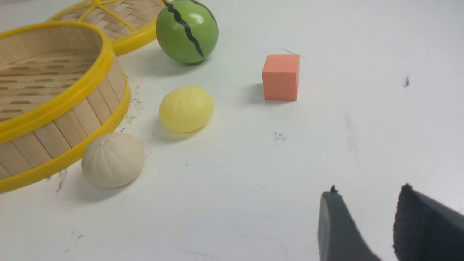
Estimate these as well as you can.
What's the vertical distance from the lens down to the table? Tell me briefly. The camera is at 21.3 centimeters.
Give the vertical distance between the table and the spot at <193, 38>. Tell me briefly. It's 4.6 centimeters up.
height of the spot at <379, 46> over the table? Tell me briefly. It's 0.0 centimeters up.
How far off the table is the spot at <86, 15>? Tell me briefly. It's 4.3 centimeters up.
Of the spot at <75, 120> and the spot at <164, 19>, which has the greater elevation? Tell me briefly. It's the spot at <164, 19>.
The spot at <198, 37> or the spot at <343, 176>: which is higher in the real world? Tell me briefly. It's the spot at <198, 37>.
